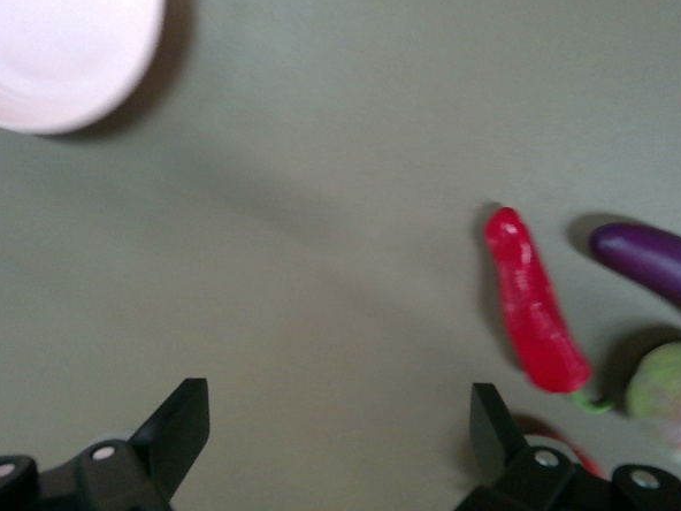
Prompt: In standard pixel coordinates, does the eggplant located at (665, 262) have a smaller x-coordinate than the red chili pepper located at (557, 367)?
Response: no

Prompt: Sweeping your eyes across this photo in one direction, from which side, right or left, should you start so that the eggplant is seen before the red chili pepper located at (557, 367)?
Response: right

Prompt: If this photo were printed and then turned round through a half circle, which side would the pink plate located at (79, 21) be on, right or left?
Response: right

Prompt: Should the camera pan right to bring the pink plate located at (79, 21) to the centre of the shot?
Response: no

